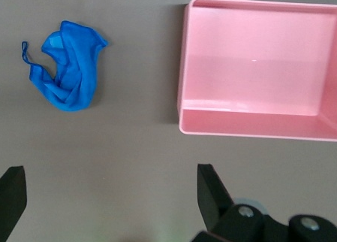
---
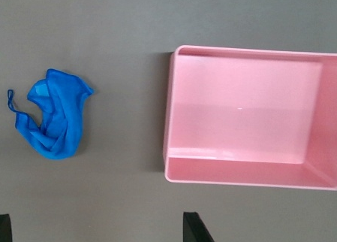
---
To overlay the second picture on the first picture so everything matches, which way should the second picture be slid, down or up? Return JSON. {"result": "up"}
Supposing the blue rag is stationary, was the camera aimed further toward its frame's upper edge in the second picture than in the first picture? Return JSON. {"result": "yes"}
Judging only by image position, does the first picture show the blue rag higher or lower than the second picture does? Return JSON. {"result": "higher"}
